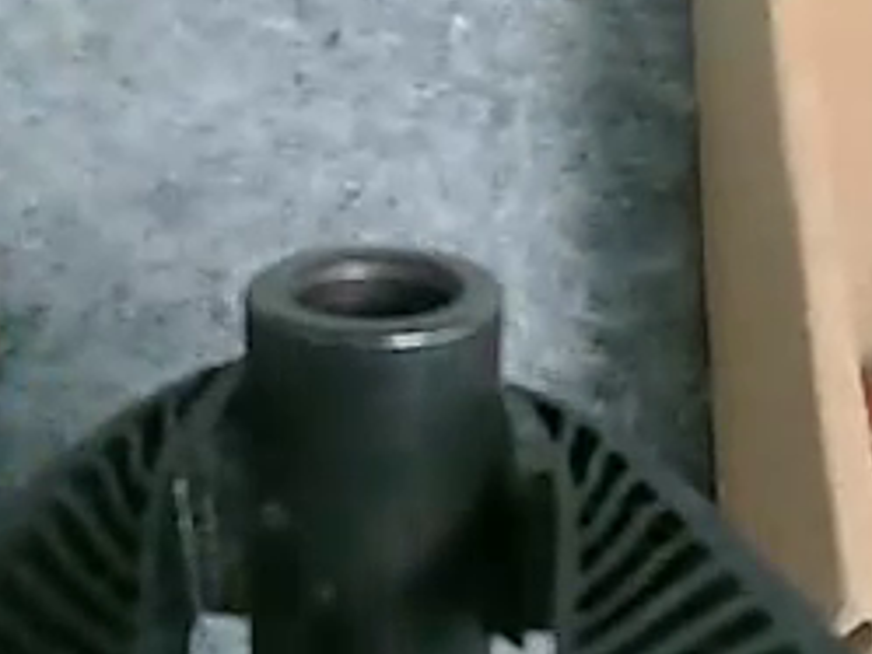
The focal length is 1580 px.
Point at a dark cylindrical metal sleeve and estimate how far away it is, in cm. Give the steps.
Location: (369, 410)
Endpoints: (254, 524), (488, 506)
Apparent size = √((488 - 254)² + (524 - 506)²) = 235 px
Real size ≈ 1.7 cm
Distance = focal length · real size / apparent size = 1580 · 1.7 / 235 = 11.4 cm
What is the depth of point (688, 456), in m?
0.21
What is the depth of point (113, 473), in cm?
10.9
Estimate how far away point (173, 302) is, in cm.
20.8
